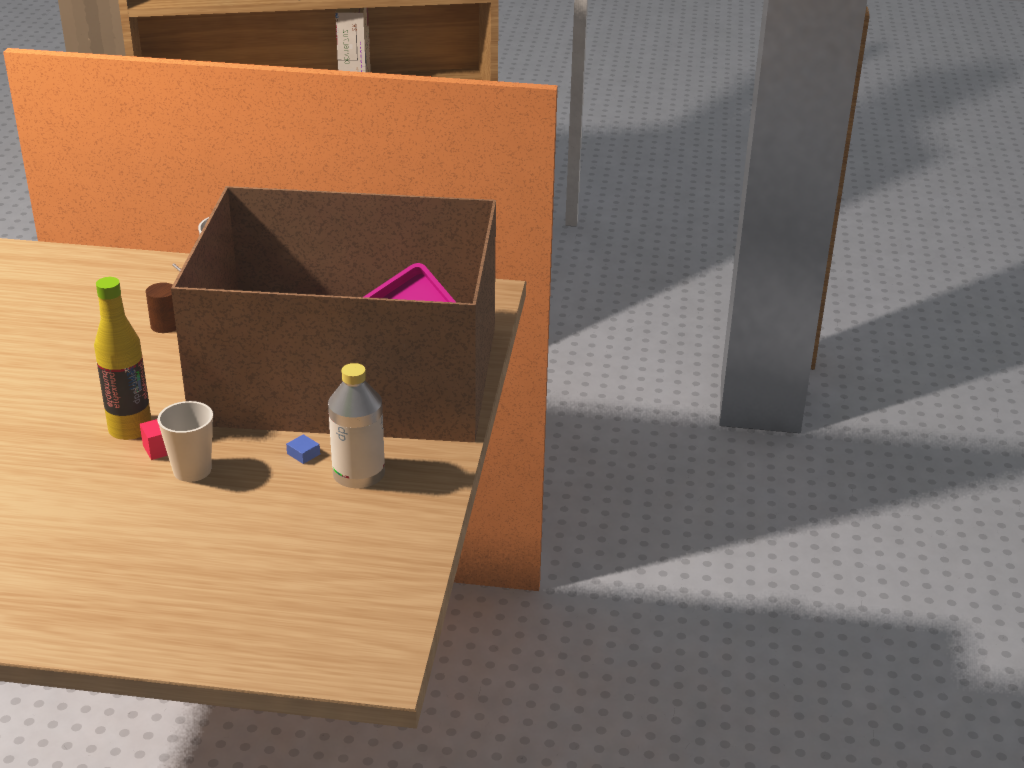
Work out how far the spot at (x=261, y=323) is from the camera's viewpoint. (Unit: m)
1.96 metres
Estimate how far from the lens the cylinder located at (x=160, y=307) is. (Unit: m)
2.24 metres
What distance separates the spot at (x=261, y=323) from the bottle located at (x=120, y=365) (m)?
0.20 metres
